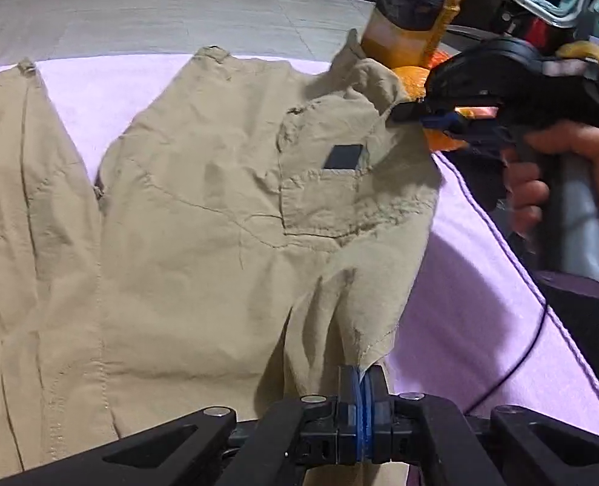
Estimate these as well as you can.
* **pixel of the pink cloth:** (470, 280)
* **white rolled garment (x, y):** No white rolled garment visible.
